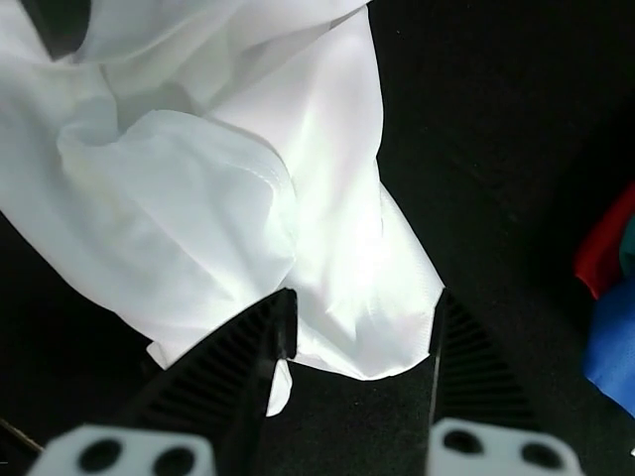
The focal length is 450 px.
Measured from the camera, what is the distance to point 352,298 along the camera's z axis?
9.59 inches

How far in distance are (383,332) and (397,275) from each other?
3.3cm

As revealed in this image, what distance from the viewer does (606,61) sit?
0.26m

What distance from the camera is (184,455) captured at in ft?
0.21

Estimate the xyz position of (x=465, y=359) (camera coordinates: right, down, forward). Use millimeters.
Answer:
(29, 24, 85)

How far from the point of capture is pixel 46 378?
0.23 m

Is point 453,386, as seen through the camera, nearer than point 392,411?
Yes

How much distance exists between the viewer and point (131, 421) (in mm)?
70

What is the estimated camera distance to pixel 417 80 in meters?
0.25

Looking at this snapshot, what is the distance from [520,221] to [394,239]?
76mm

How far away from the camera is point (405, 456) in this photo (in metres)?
0.26

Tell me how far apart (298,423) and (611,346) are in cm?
15.9

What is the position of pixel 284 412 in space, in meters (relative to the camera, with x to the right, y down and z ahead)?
(-0.015, 0.099, 0.247)

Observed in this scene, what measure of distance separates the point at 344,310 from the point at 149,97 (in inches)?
5.55

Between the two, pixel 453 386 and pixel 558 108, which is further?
pixel 558 108

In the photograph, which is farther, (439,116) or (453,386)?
(439,116)

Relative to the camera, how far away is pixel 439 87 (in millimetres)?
249
